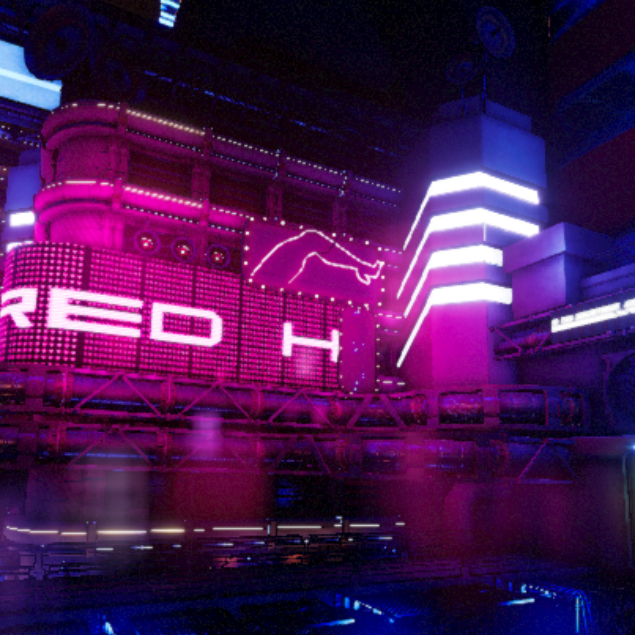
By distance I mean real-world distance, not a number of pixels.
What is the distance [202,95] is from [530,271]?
90.0 ft

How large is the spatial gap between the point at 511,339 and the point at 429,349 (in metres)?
4.84

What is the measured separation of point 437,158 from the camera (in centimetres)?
3718

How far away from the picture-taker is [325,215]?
121 ft

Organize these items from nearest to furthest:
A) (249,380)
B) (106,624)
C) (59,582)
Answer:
(106,624) < (59,582) < (249,380)

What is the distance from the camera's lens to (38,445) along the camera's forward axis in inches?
829

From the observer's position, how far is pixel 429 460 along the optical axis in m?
22.5

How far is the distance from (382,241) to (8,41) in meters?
29.2

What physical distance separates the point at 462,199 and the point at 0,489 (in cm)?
3786

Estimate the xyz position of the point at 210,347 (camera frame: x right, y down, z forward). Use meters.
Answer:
(-6.10, 1.77, 28.01)

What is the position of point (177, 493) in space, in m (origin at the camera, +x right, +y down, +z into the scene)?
(-7.90, 9.94, 26.60)

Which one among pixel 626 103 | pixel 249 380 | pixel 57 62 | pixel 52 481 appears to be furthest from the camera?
pixel 626 103

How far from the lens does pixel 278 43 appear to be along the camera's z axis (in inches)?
2650

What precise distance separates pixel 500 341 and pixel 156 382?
69.6 feet

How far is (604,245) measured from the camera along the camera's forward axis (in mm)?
32559

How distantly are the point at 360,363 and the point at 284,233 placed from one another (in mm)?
9402

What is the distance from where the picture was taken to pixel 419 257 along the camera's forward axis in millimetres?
36298

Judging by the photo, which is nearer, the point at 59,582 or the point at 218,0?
the point at 59,582

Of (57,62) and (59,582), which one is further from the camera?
(57,62)

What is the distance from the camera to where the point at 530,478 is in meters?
24.9

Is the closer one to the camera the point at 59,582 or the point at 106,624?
the point at 106,624

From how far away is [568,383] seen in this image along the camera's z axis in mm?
30260

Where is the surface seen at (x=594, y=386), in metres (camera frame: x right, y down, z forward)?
(14.89, 3.99, 28.92)
